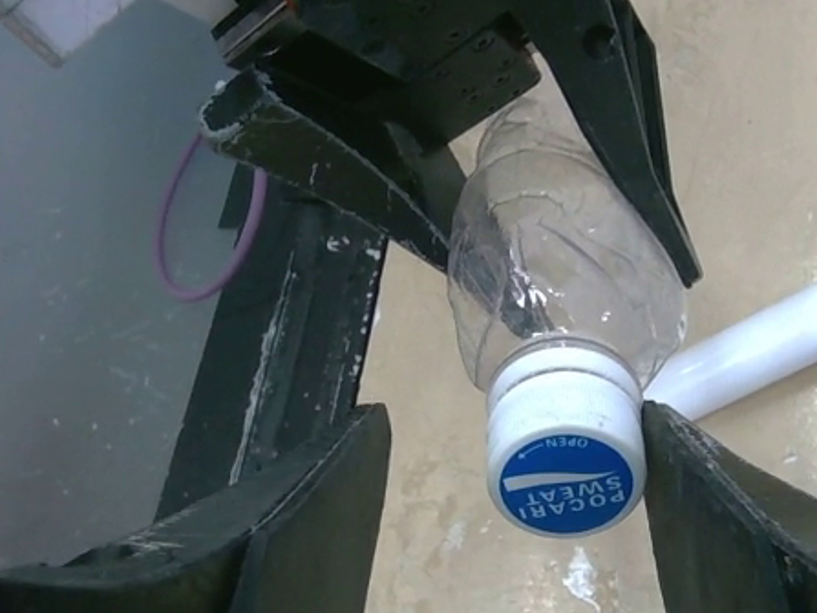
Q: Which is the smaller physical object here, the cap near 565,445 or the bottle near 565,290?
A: cap
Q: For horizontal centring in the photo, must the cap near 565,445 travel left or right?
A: left
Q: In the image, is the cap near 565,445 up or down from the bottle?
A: down
